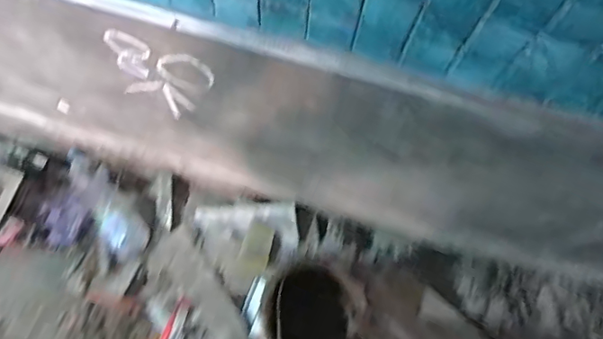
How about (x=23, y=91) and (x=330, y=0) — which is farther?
(x=23, y=91)

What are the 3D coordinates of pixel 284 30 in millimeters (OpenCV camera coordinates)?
(-19, -147, 560)

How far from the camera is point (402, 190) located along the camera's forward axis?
1.031 m

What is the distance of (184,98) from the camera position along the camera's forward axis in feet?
2.744

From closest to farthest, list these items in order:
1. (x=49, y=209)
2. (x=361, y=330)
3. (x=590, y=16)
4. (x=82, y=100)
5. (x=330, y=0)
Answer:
(x=590, y=16) < (x=330, y=0) < (x=82, y=100) < (x=361, y=330) < (x=49, y=209)

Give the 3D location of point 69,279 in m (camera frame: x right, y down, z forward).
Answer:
(-0.581, 0.274, 1.310)

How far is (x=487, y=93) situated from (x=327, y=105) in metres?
0.231

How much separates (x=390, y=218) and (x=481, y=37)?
863 millimetres

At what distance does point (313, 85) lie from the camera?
0.696 meters

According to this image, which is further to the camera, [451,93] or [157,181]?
[157,181]

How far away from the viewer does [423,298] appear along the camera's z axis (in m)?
1.241

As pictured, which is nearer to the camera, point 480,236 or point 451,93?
point 451,93

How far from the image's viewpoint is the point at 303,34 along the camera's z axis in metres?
0.560

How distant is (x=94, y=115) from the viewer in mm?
1014

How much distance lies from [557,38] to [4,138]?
1.432 meters

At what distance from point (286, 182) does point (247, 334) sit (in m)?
0.372

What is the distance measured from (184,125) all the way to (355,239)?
0.564 metres

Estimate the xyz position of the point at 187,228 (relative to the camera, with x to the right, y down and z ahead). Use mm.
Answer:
(-293, 152, 1347)

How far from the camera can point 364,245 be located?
132.5cm

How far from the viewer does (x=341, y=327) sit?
4.010 ft

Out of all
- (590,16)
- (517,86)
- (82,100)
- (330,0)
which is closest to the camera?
(590,16)

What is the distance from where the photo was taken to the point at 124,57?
756 millimetres

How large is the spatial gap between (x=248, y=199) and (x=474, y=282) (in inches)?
23.02
